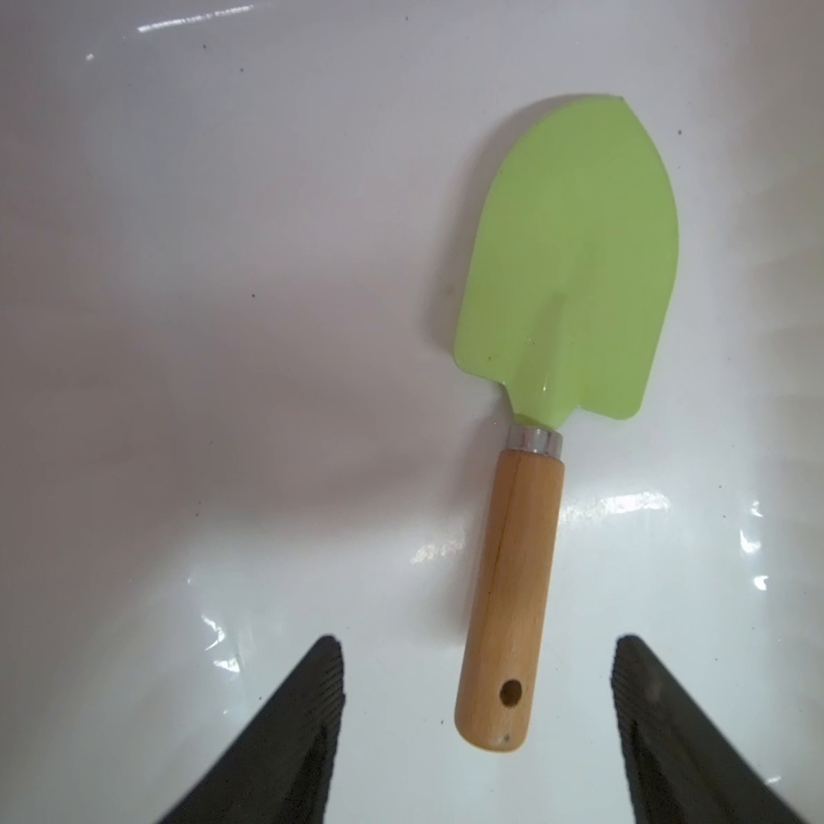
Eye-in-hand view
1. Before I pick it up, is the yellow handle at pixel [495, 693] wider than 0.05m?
No
